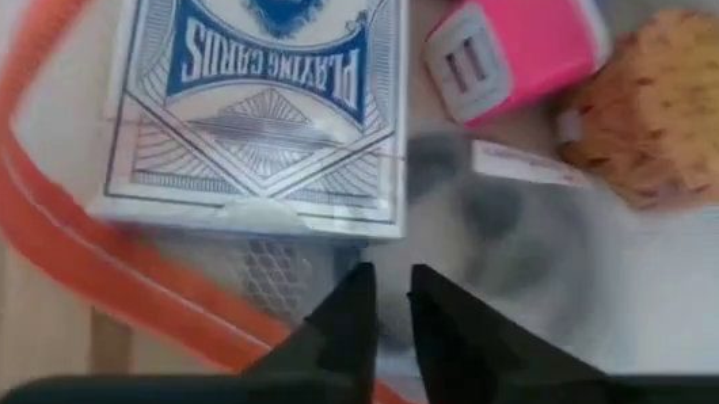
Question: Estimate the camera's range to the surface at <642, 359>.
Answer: 15.1 cm

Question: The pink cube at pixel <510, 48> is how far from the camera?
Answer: 11.5 cm

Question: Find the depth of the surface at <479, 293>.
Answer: 13.3 cm

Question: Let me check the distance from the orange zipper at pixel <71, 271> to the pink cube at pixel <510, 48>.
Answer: 12.0 cm

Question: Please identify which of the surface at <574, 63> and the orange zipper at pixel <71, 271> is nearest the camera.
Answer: the orange zipper at pixel <71, 271>

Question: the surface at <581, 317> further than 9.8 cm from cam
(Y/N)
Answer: Y

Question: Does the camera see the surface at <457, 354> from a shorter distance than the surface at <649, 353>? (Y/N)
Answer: Y

